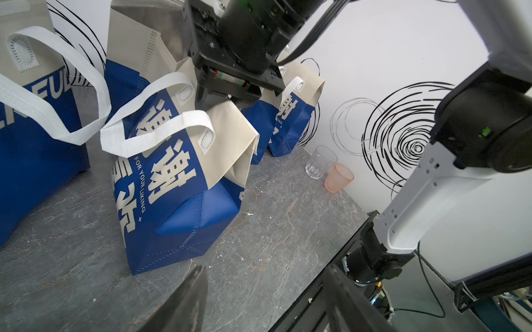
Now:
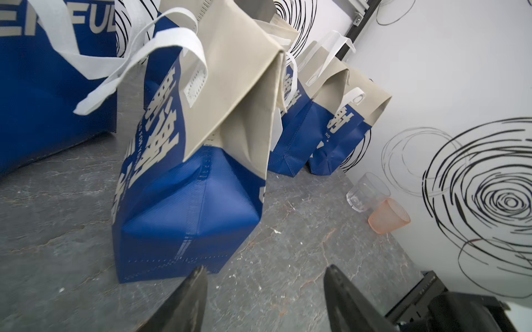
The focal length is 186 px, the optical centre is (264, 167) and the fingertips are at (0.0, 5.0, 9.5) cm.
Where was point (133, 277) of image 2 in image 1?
[144, 268]
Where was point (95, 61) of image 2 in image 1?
[81, 131]
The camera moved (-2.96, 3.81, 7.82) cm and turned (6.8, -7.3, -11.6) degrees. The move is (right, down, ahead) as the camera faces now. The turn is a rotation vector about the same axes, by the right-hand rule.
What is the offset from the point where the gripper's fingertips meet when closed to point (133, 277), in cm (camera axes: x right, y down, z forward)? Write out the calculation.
Same point in image 1: (144, 268)
Lens distortion: small, but non-square pixels can throw off triangulation
Estimated depth ≈ 20.2 cm
Right of the camera ≈ -14.2 cm
Down from the camera ≈ 11.2 cm
Offset = (right, down, depth) − fingertips = (-14.2, 11.2, 20.2) − (0.0, 5.0, 9.5) = (-14.2, 6.2, 10.7) cm
Is that point where the fingertips would close? no
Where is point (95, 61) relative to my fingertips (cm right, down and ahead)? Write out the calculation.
Same point in image 1: (81, 131)
Lens distortion: small
Corrected for the turn = (81, 131) rotated by (-6.8, 7.3, 11.6) degrees = (133, 127)
Parallax in y = 127 − 61 = 66 px
Pixels from centre = 127 − 167 = -40 px
Depth = (focal length × move down − pixels from centre × move ahead) ÷ parallax = (186 × 3.81 − (-40) × 7.82) ÷ 66 = (708.66 − (-312.8)) ÷ 66 = 1021.46 ÷ 66 = 15.5 cm
Right of the camera ≈ -14.1 cm
Down from the camera ≈ -8.4 cm
Offset = (right, down, depth) − fingertips = (-14.1, -8.4, 15.5) − (0.0, 5.0, 9.5) = (-14.1, -13.4, 6.0) cm
Is that point where the fingertips would close? no
